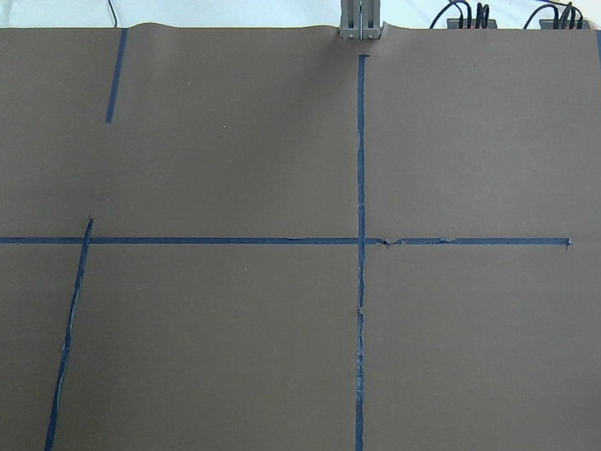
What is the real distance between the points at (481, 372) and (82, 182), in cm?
66.1
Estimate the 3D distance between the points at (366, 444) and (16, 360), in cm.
48.7
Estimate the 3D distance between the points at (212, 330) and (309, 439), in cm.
20.6
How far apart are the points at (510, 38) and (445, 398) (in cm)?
63.3
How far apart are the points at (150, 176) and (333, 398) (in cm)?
44.9
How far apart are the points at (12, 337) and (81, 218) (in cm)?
19.5
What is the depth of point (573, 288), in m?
0.873
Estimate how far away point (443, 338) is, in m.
0.850
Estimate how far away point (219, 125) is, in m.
0.974
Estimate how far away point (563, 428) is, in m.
0.802
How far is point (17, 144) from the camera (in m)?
0.952
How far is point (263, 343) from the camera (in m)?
0.842
